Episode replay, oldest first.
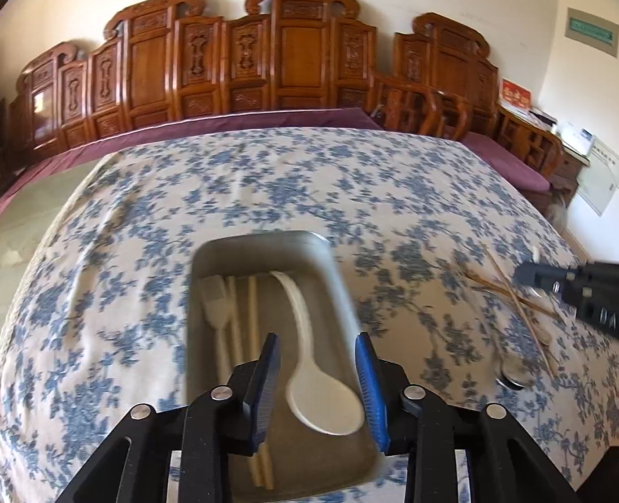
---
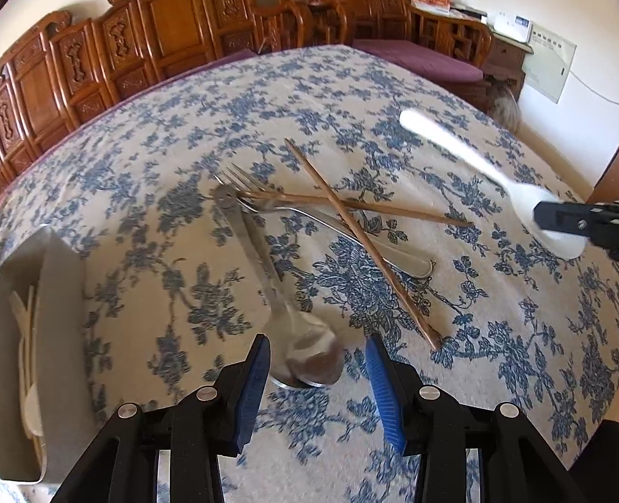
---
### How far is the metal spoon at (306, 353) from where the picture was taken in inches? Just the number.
5.2

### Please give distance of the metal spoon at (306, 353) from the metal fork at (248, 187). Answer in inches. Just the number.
6.1

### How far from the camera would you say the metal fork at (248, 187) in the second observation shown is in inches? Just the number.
9.1

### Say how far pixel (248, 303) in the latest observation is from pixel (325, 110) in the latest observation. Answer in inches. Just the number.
10.2

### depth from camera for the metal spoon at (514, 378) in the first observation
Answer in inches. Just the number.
7.8

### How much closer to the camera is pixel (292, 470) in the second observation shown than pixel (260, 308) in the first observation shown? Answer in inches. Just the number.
5.5

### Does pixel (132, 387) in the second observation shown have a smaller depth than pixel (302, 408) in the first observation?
Yep.

